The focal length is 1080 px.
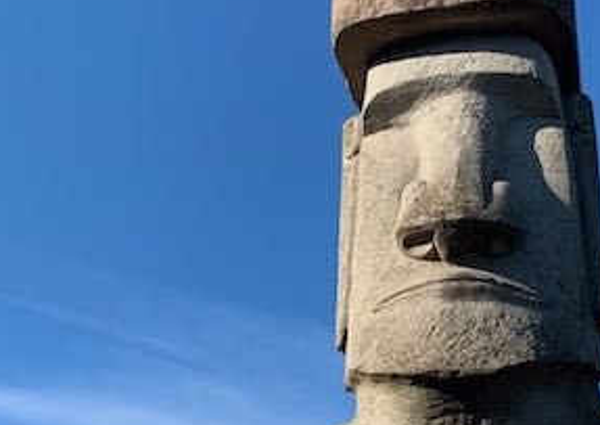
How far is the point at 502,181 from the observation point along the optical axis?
3.79m

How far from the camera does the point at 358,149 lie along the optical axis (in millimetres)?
4448

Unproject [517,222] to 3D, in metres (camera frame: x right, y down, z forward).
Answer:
(0.74, 0.04, 3.65)

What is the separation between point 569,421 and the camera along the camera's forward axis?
3558mm

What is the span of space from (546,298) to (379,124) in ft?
3.35

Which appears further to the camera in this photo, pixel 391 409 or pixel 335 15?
pixel 335 15

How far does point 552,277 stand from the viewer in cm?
363

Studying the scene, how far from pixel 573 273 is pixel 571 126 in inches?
34.9

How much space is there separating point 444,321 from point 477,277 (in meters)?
0.21

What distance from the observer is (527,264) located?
11.9 ft

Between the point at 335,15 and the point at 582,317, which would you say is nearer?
the point at 582,317

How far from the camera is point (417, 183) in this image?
3.77 metres

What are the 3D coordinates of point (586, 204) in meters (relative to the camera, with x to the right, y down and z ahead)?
(1.09, -0.03, 4.10)

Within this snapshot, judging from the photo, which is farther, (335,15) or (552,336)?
(335,15)

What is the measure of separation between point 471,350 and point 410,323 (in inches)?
8.8

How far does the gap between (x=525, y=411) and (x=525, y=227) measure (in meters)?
0.63

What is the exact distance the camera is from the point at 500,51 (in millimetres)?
4101

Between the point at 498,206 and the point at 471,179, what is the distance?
0.48 feet

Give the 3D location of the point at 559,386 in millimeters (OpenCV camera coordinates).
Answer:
(868, 580, 3578)

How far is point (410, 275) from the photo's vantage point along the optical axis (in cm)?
369

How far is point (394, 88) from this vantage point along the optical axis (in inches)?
162
